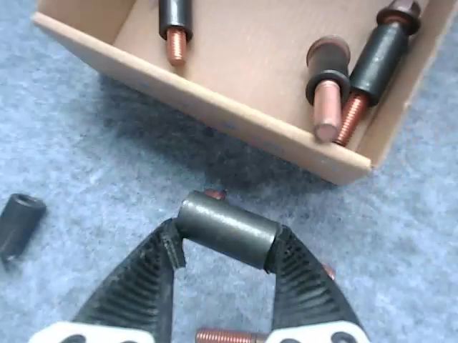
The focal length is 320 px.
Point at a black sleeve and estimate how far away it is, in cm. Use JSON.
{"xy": [227, 229], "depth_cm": 11.2}
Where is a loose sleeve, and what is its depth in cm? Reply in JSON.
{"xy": [17, 224], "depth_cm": 16.7}
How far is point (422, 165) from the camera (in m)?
0.158
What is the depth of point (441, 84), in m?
0.161
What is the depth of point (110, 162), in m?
0.179
